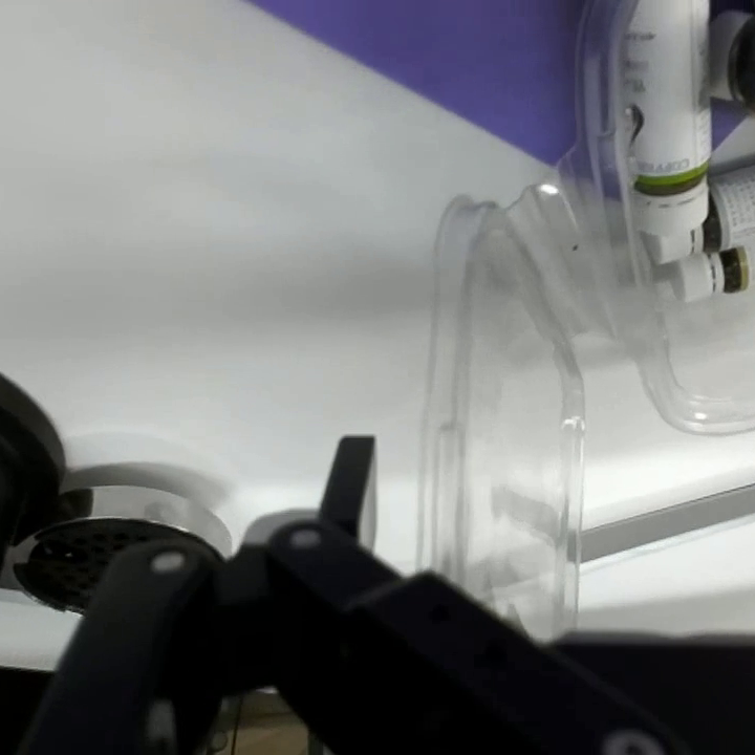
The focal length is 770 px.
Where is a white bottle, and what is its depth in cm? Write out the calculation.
Pixel: (666, 87)
Edge pixels: (635, 119), (710, 117)
Span in pixels = √((710 − 635)² + (119 − 117)²) = 75 px
True span ≈ 2.1 cm
Depth = focal length × true span / span in pixels = 770 × 2.1 / 75 = 21.6 cm
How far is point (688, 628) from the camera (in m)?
0.555
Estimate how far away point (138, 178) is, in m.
0.237
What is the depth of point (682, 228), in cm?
23.7
